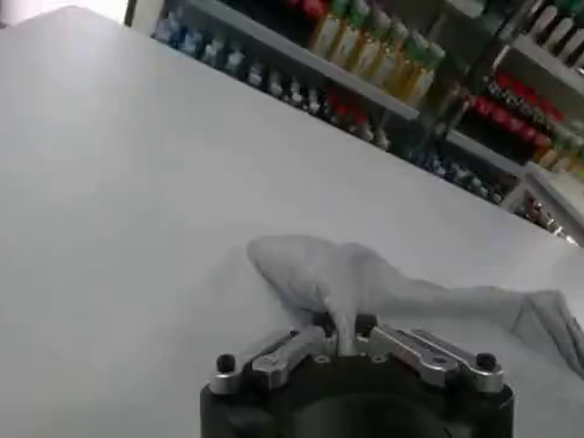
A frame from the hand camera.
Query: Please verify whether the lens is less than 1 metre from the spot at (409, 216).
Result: yes
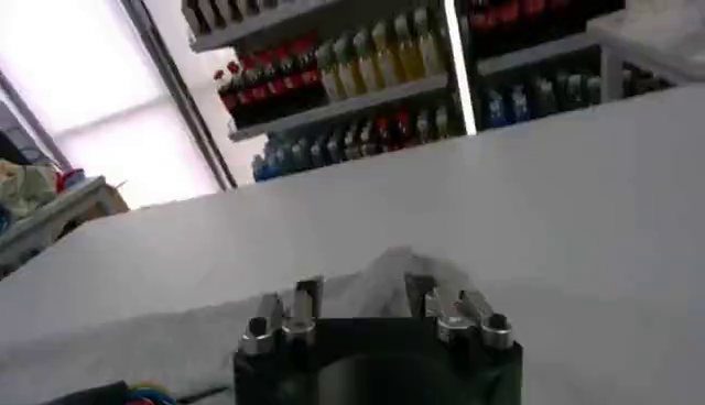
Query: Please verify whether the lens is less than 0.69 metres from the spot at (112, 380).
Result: yes
